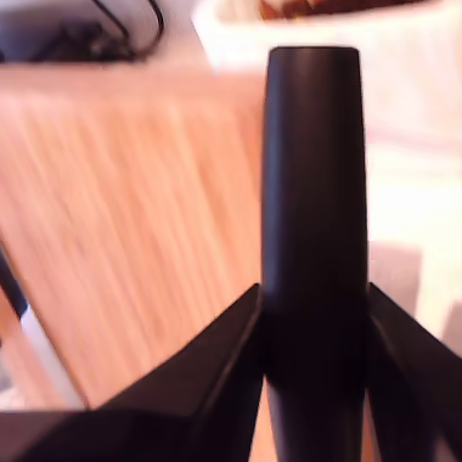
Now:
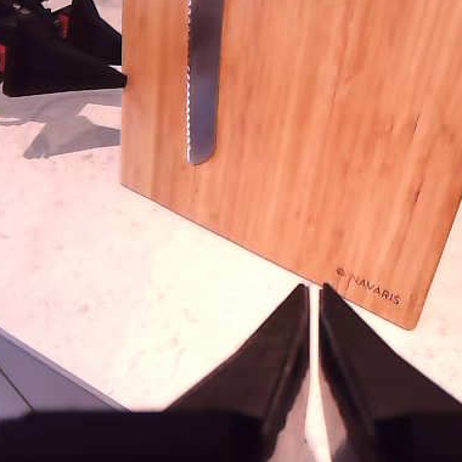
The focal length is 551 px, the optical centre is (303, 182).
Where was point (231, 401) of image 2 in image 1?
on the gripper
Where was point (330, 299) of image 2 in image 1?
on the gripper
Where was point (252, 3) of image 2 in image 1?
[35, 265]
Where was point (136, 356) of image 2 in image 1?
out of view
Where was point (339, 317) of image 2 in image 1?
on the gripper
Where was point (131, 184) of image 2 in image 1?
hidden
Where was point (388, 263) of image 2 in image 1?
out of view
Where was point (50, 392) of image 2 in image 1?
out of view
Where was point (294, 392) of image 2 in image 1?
on the gripper
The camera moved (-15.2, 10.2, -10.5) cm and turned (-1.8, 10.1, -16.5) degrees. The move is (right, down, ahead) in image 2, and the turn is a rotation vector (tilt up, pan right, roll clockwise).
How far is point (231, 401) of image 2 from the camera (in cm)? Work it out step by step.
Match in image 1: it moves with the camera, so can't triangulate
Estimated depth ≈ 8.0 cm
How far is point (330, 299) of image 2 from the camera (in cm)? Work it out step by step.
Match in image 1: it moves with the camera, so can't triangulate
Estimated depth ≈ 11.9 cm
